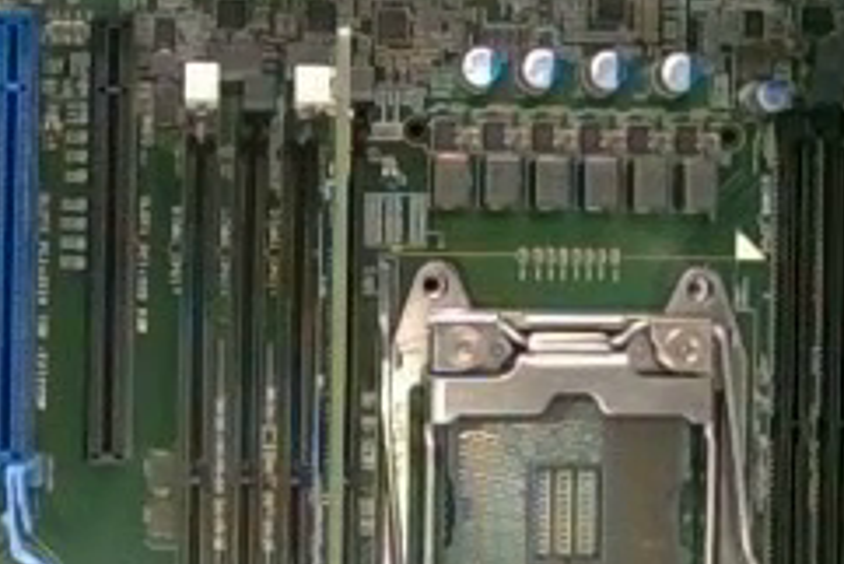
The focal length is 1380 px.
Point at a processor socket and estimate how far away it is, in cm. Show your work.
Position in the image: (569, 506)
Edges: (391, 505), (751, 513)
Apparent span = sqrt((751 - 391)^2 + (513 - 505)^2) = 360 px
Real span ≈ 7.6 cm
Depth = focal length * real span / apparent span = 1380 * 7.6 / 360 = 29.1 cm
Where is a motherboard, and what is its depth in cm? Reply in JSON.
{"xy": [110, 296], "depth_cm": 28.5}
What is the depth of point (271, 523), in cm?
28.6
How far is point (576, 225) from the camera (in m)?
0.29
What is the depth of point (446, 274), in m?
0.29
